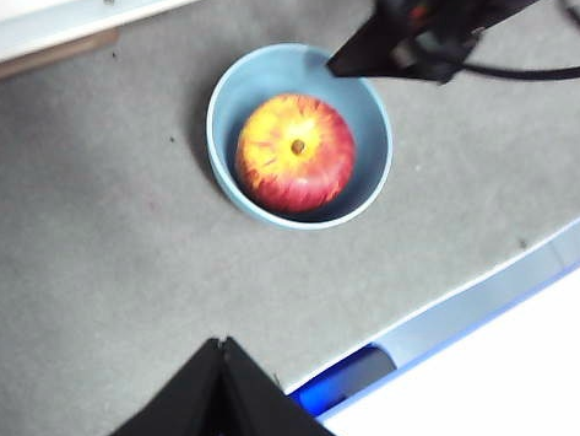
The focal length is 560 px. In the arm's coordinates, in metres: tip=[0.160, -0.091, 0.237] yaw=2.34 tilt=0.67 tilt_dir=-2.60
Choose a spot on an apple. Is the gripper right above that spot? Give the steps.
Apple: pixel (297, 146)
Where the gripper would land: (157, 398)
Offset right in the image ≈ 0.075 m
Offset up in the image ≈ 0.143 m
Image right, in the arm's axes = (cos(yaw), sin(yaw)) = (cos(2.34), sin(2.34)) = (-0.696, 0.718)
Image up, in the arm's axes = (-sin(yaw), cos(yaw)) = (-0.718, -0.696)
Move = offset right · image right + offset up · image up = 0.075 · (-0.696, 0.718) + 0.143 · (-0.718, -0.696) = (-0.155, -0.046) m
New position = tip + move = (0.160, -0.091) + (-0.155, -0.046) = (0.005, -0.137) m
Length of the move = √((-0.155)² + (-0.046)²) = 0.162 m
Lined up (within 0.02 m)? 0.162 ≥ 0.02, so no
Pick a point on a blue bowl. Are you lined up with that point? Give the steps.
Blue bowl: pixel (272, 70)
Where the gripper would land: (157, 398)
Offset right in the image ≈ 0.067 m
Offset up in the image ≈ 0.208 m
Image right, in the arm's axes = (cos(yaw), sin(yaw)) = (cos(2.34), sin(2.34)) = (-0.696, 0.718)
Image up, in the arm's axes = (-sin(yaw), cos(yaw)) = (-0.718, -0.696)
Move = offset right · image right + offset up · image up = 0.067 · (-0.696, 0.718) + 0.208 · (-0.718, -0.696) = (-0.196, -0.097) m
New position = tip + move = (0.160, -0.091) + (-0.196, -0.097) = (-0.036, -0.188) m
Length of the move = √((-0.196)² + (-0.097)²) = 0.219 m
Lined up (within 0.02 m)? 0.219 ≥ 0.02, so no
